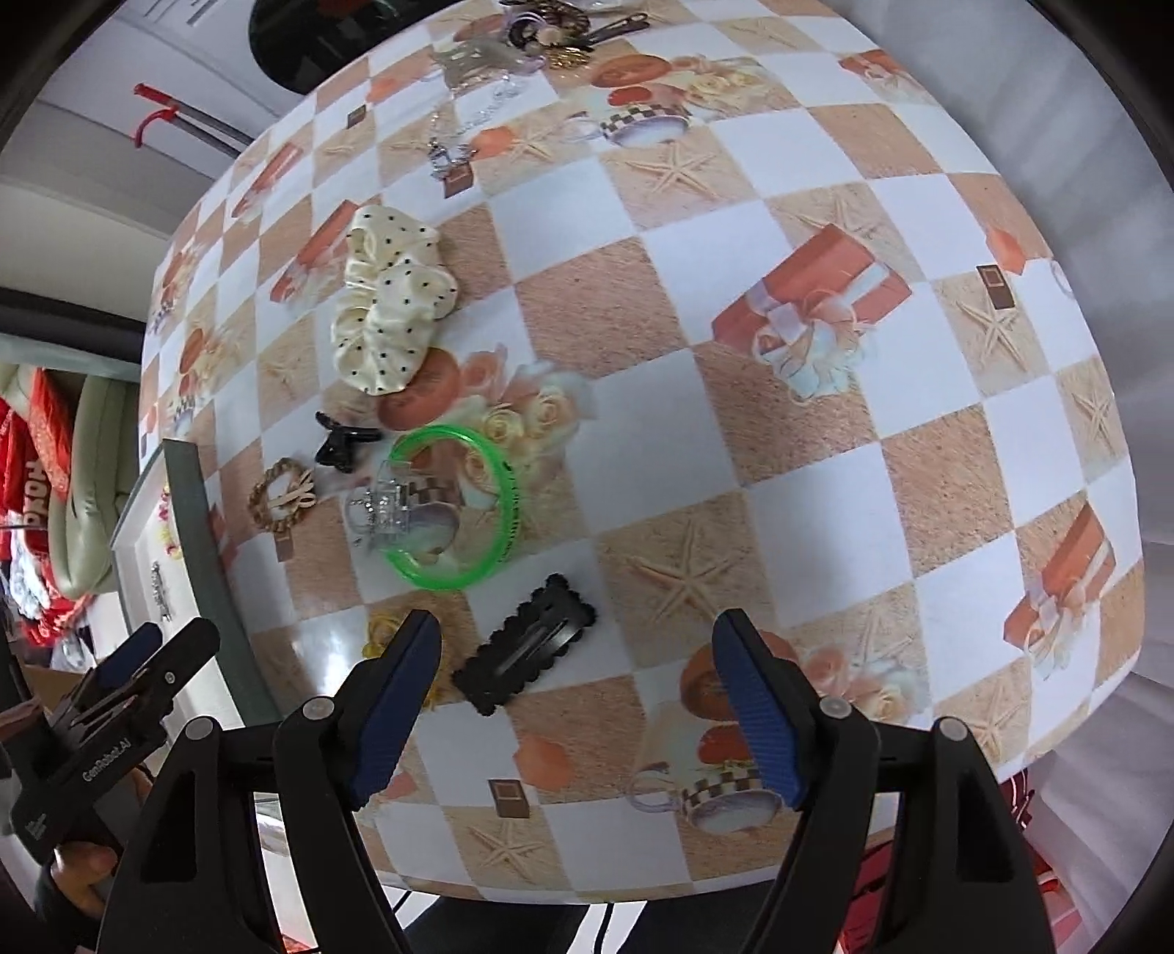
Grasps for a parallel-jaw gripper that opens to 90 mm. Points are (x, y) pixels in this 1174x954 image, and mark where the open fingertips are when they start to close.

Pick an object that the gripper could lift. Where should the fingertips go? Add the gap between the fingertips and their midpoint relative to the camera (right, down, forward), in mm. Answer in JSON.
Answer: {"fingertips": [[336, 488], [359, 404]], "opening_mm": 47, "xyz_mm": [-125, -30, 223]}

